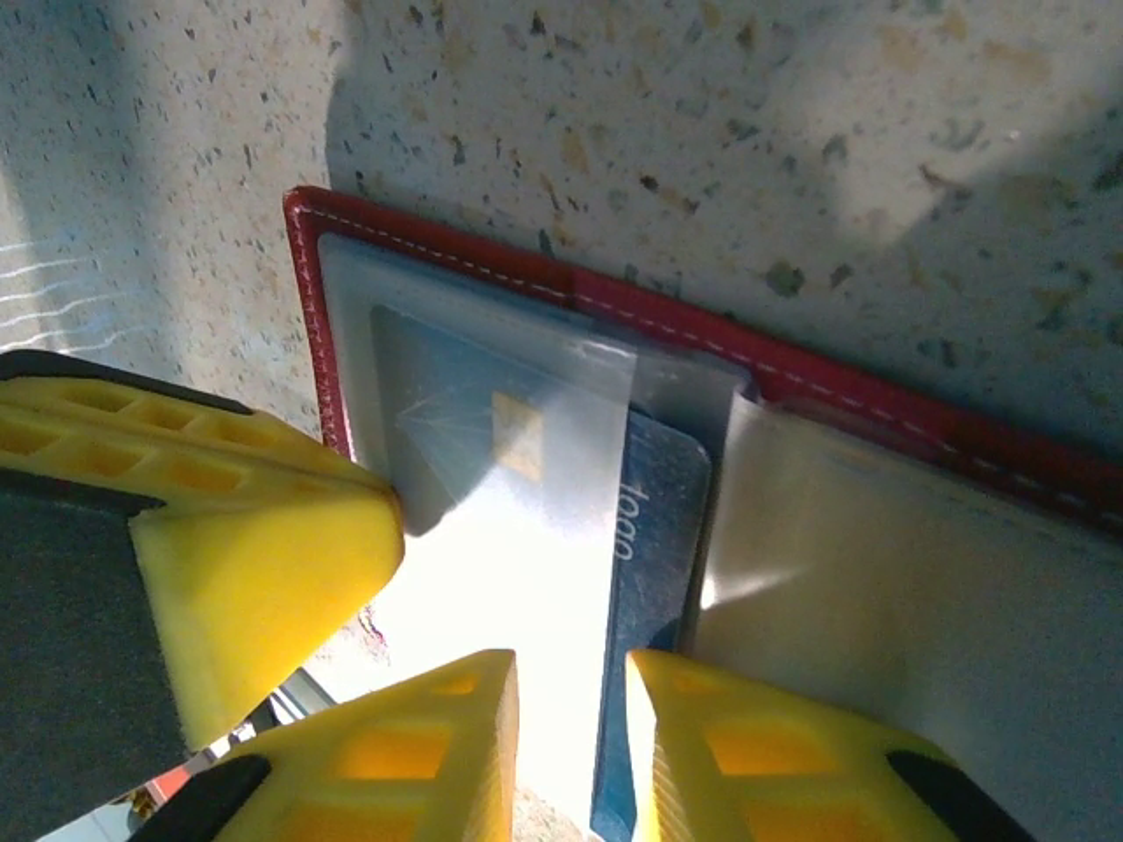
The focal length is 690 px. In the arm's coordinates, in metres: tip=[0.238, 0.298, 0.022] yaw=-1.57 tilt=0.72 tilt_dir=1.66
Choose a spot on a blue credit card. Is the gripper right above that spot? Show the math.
Blue credit card: at (662, 527)
Going straight down, the gripper lands at: (607, 652)
Offset right in the image ≈ 0.008 m
Offset up in the image ≈ 0.027 m
Image right, in the arm's axes = (cos(yaw), sin(yaw)) = (cos(-1.57), sin(-1.57)) = (0.001, -1.000)
Image up, in the arm's axes = (-sin(yaw), cos(yaw)) = (1.000, 0.001)
Move = offset right × image right + offset up × image up = 0.008 × (0.001, -1.000) + 0.027 × (1.000, 0.001) = (0.027, -0.008) m
Target = tip + move = (0.238, 0.298) + (0.027, -0.008) = (0.265, 0.290) m
Distance to move = √(0.027² + (-0.008)²) = 0.028 m
Lined up (within 0.02 m)? 0.028 ≥ 0.02, so no
